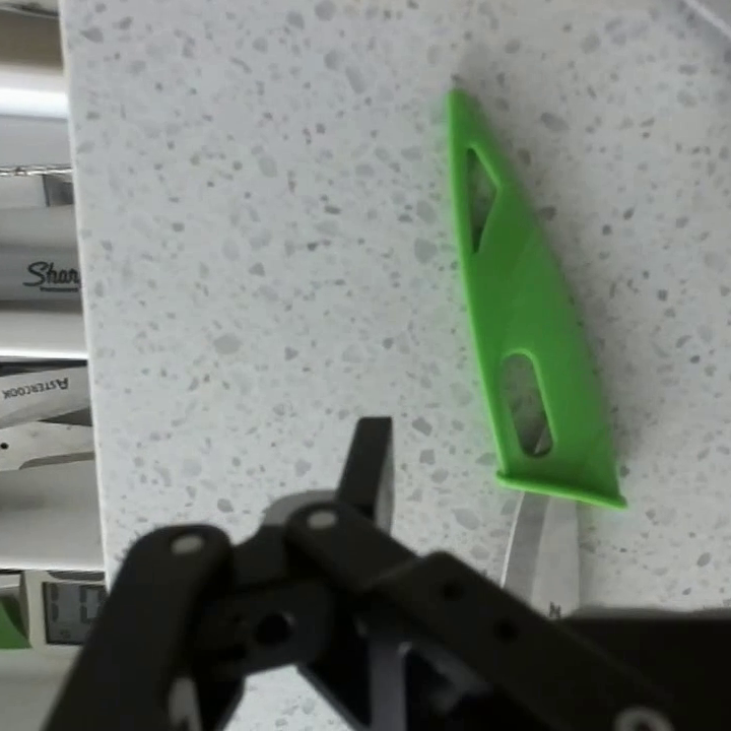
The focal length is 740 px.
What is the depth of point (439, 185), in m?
0.165
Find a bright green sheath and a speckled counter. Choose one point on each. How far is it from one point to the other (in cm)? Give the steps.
Bright green sheath: pixel (524, 295), depth ≈ 16.8 cm
Speckled counter: pixel (253, 255), depth ≈ 16.7 cm
Gap across the image ≈ 6.1 cm
Depth gap = 16.8 − 16.7 = 0.1 cm
Total distance = √(gap across the image² + depth gap²) = √(6.1² + 0.1²) = 6.1 cm
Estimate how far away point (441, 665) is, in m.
0.084
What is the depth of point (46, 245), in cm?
30.5
